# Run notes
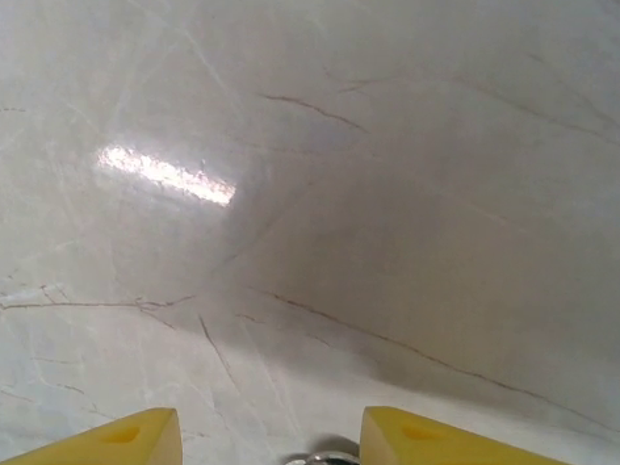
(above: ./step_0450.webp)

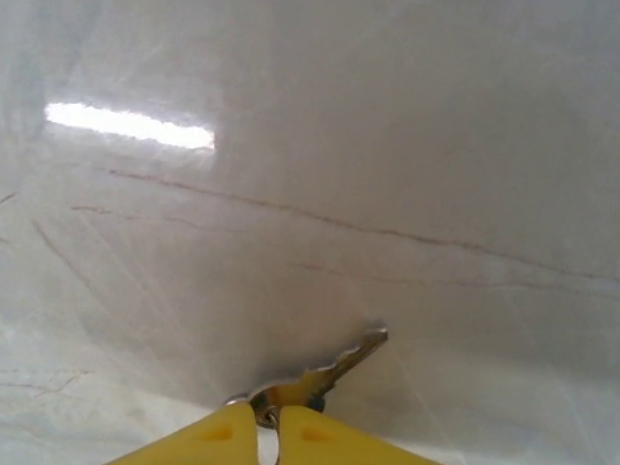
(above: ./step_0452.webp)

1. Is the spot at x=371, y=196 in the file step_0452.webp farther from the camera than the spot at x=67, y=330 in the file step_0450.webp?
No.
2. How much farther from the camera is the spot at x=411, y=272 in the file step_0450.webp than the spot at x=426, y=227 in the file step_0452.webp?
2.2cm.
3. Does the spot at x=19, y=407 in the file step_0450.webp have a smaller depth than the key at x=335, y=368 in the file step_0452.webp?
No.
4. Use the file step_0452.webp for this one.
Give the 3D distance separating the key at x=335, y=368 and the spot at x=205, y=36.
Approx. 5.7cm.
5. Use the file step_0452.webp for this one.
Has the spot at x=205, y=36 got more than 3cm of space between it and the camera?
Yes.
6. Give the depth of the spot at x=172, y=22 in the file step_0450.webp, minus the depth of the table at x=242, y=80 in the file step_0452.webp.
2.1cm.
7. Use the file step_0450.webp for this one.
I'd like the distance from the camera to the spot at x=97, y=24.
Approx. 8.9cm.
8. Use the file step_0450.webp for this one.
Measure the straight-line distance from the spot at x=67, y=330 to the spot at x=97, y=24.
Approx. 7.1cm.
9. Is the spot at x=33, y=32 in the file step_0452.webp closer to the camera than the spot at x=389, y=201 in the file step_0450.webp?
Yes.
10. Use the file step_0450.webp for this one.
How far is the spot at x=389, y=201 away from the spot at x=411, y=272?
Approx. 1.4cm.
